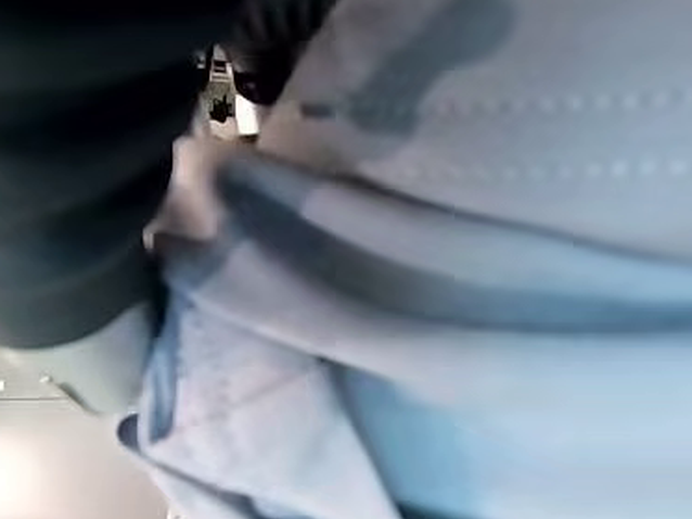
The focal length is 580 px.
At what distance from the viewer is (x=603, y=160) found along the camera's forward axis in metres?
0.073

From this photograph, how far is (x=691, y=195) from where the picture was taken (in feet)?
0.231

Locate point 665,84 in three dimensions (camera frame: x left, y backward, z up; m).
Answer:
(-0.036, -0.071, 0.020)

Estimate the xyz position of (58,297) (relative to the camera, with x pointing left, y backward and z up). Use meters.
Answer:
(0.040, -0.079, -0.005)

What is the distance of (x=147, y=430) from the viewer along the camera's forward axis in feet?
0.301

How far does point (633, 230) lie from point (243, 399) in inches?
2.23

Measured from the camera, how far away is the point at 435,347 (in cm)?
7.8

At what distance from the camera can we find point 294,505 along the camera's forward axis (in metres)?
0.083

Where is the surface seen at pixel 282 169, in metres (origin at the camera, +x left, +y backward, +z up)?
(0.010, -0.091, 0.014)

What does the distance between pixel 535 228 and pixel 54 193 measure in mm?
58

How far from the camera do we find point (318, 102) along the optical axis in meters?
0.091

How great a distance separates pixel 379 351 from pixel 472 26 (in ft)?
0.143

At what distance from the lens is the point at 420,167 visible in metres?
0.082

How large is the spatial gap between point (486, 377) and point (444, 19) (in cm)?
4.7

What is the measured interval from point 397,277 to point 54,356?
5.5 cm

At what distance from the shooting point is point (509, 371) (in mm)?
74

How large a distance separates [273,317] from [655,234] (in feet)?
0.164

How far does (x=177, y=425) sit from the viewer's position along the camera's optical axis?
0.291 feet
